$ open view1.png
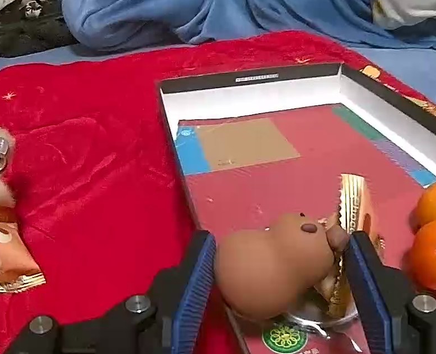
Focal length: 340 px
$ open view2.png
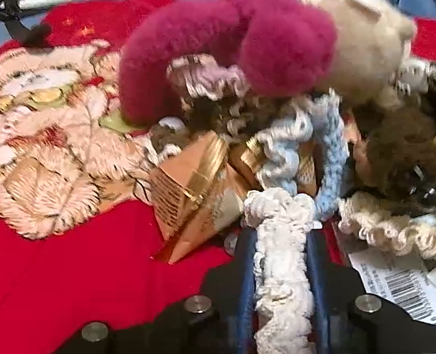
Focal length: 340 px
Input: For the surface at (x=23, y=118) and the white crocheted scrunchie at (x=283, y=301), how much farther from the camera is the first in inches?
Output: 5.6 in.
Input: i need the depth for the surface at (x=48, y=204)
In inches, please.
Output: 6.5 in.
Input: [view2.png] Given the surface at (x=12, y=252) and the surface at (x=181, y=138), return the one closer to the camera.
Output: The surface at (x=12, y=252).
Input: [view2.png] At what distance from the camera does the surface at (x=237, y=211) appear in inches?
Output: 5.9 in.
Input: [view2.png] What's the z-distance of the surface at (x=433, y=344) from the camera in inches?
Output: 2.4 in.
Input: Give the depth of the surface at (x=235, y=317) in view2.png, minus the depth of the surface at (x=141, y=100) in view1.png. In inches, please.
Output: -12.2 in.
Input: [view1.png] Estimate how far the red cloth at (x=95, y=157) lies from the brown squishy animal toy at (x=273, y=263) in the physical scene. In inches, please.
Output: 8.9 in.
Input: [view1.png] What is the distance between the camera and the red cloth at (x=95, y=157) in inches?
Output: 11.5 in.
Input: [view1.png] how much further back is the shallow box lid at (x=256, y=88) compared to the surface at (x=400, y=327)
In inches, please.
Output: 11.1 in.
